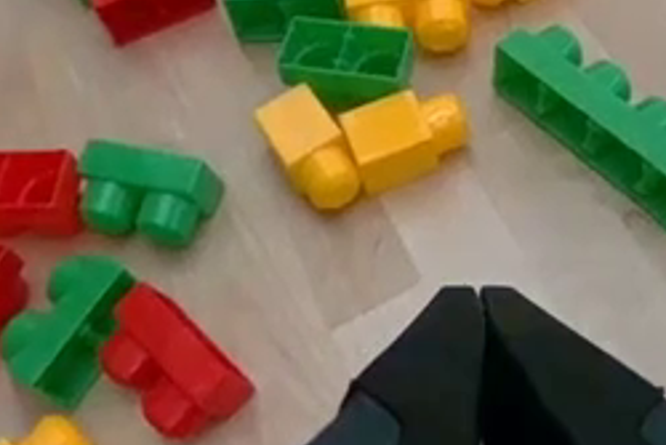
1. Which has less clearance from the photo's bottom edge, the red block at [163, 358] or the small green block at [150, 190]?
the red block
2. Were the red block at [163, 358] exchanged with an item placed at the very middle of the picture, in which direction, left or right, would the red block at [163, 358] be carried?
right
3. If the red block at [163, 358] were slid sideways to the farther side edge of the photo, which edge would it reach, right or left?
right
